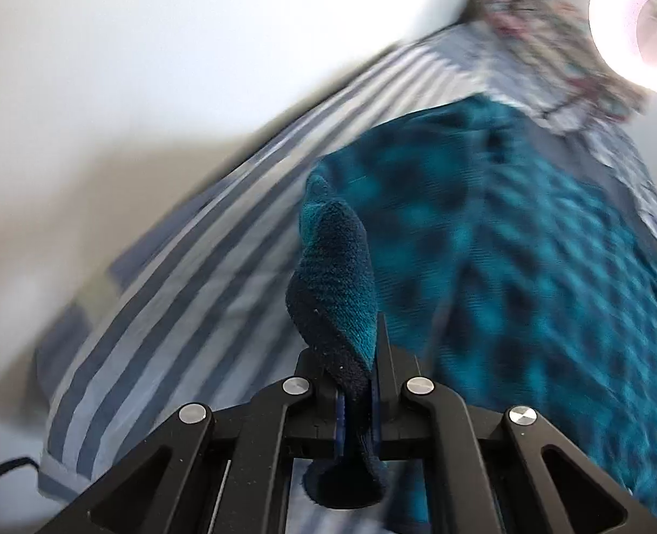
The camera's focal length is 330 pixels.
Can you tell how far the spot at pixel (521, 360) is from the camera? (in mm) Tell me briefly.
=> Depth: 221 millimeters.
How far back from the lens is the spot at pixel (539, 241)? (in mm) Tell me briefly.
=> The depth is 300 millimeters.
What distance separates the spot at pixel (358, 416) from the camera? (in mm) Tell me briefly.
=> The depth is 83 millimeters.
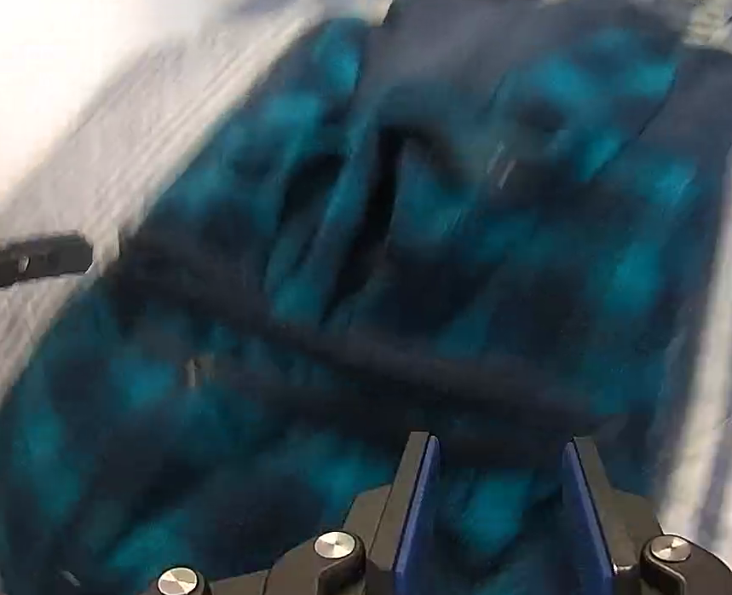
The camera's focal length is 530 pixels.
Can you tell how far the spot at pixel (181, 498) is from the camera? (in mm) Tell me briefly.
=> Depth: 192 millimeters.
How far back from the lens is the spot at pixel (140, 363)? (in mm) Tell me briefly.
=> The depth is 242 millimeters.
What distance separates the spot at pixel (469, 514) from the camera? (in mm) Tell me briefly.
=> The depth is 151 millimeters.
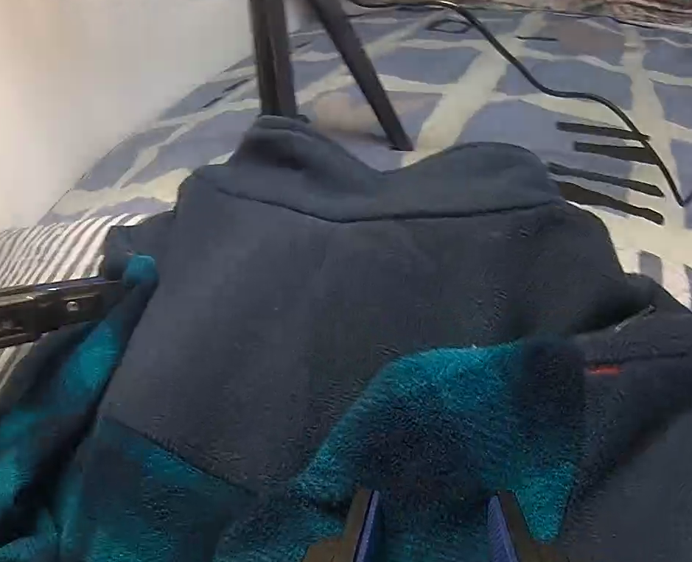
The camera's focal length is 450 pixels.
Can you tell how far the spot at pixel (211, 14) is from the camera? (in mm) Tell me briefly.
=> Depth: 600 millimeters.
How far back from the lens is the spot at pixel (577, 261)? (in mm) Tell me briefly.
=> The depth is 134 millimeters.
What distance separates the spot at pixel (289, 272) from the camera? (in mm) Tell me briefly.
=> The depth is 166 millimeters.
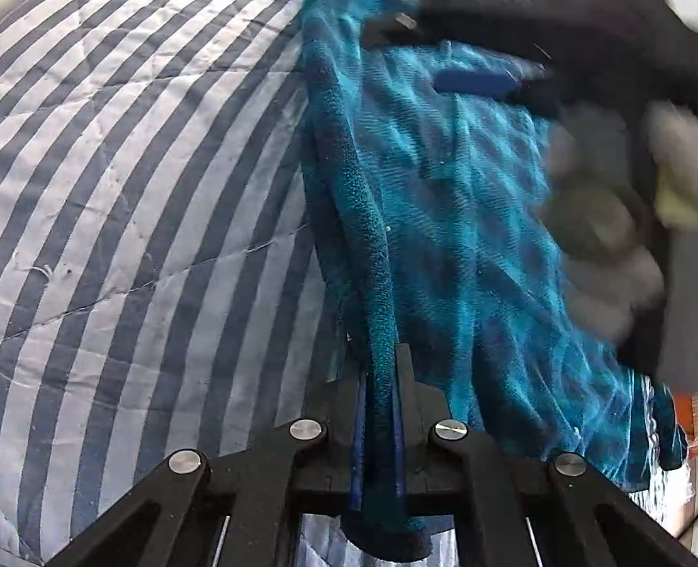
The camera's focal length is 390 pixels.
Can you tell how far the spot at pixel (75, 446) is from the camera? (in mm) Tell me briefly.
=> Depth: 97 millimeters.
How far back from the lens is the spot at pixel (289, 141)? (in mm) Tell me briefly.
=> The depth is 195 millimeters.
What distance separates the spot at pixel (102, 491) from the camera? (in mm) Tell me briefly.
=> The depth is 98 millimeters.
